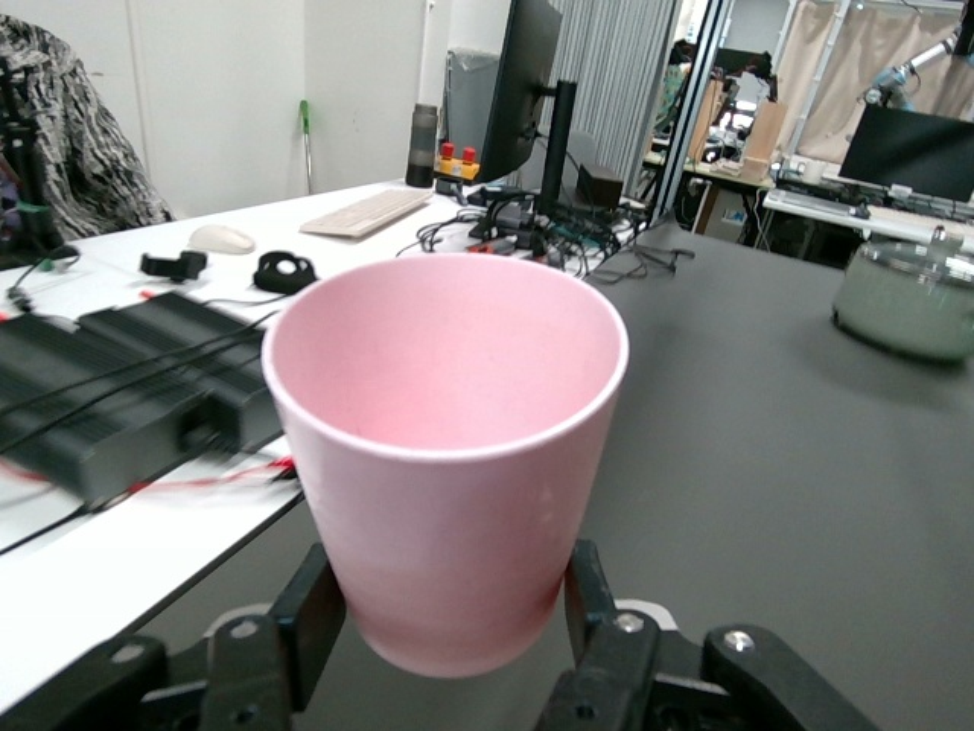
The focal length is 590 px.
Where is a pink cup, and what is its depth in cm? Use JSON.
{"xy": [445, 384], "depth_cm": 16.0}
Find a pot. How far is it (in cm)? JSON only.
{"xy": [904, 297], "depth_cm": 95.5}
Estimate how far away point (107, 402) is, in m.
0.480
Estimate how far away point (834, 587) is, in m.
0.491
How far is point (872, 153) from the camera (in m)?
2.594
